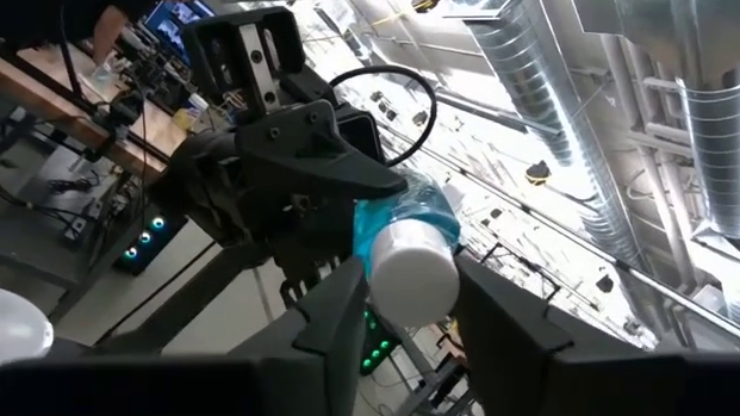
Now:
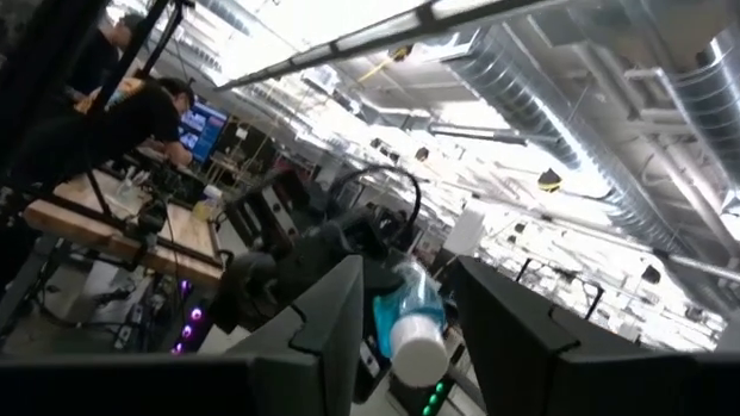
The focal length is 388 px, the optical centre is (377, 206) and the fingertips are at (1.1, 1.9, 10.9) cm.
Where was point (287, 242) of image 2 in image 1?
[261, 108]
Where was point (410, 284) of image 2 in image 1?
[414, 187]
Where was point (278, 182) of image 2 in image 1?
[265, 24]
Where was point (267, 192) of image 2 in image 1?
[247, 32]
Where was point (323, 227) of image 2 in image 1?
[312, 103]
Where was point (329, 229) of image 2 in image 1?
[320, 106]
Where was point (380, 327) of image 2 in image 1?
[360, 233]
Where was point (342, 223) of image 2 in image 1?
[336, 112]
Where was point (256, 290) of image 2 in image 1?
[210, 169]
